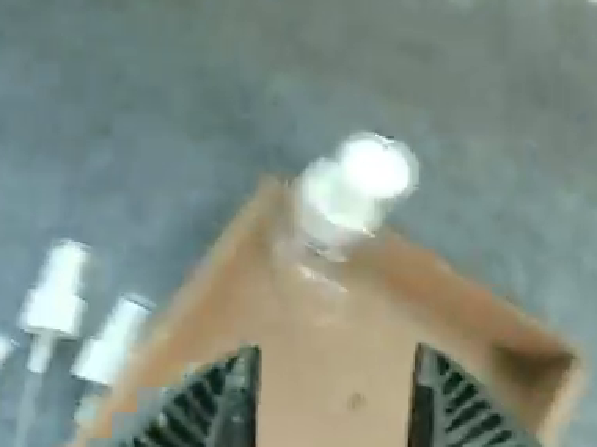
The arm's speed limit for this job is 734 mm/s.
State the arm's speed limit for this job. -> The arm's speed limit is 734 mm/s.
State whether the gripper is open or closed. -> The gripper is open.
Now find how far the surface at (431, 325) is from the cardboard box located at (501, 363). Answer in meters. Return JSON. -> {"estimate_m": 0.035}
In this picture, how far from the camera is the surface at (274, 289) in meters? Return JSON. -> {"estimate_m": 0.325}
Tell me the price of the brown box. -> Can't tell from the photo.
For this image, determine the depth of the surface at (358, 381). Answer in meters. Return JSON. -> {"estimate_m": 0.312}
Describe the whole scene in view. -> An open brown box, which looks like cardboard, sits on a grey surface, with a clear item with a white top at its far corner. More white pieces, which look like spray or pump tops, lie to the left of the box. Two dark ridged gripper fingers reach in from the bottom edge, and the picture is blurry.
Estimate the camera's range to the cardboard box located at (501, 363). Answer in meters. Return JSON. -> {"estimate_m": 0.314}
